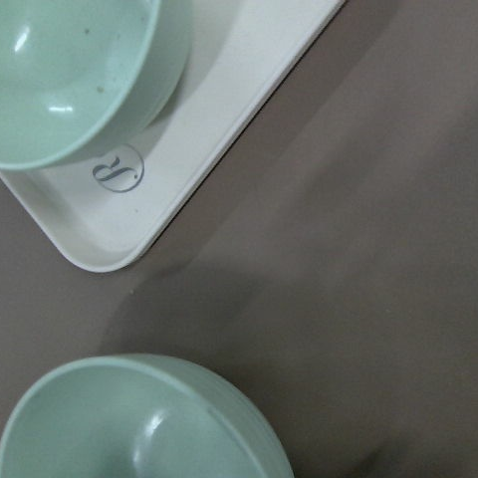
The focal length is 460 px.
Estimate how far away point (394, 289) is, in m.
0.187
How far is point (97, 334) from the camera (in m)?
0.242
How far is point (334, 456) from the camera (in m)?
0.199
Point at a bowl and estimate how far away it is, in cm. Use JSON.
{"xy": [138, 415], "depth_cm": 21.4}
